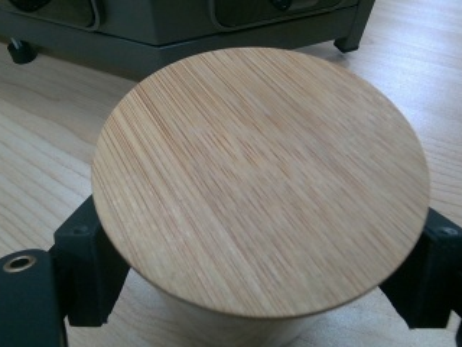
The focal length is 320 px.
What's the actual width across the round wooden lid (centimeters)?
6.9
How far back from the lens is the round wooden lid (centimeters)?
6.6
